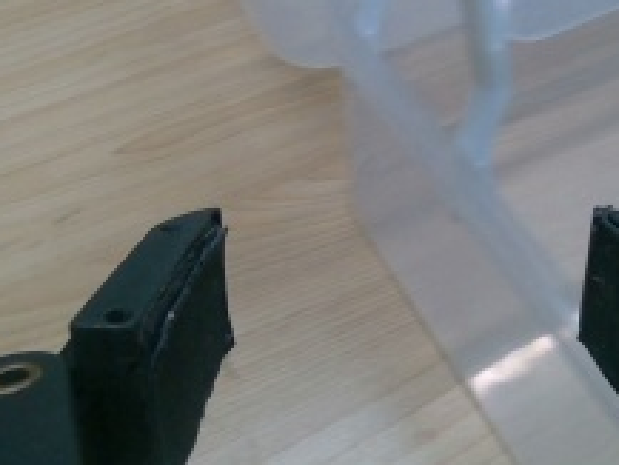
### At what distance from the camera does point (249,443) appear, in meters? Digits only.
0.221

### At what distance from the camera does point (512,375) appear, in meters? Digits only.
0.228

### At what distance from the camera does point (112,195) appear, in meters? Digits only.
0.284

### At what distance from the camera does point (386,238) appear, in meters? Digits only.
0.263

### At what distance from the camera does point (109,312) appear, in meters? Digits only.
0.073

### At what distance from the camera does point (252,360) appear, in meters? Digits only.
0.237

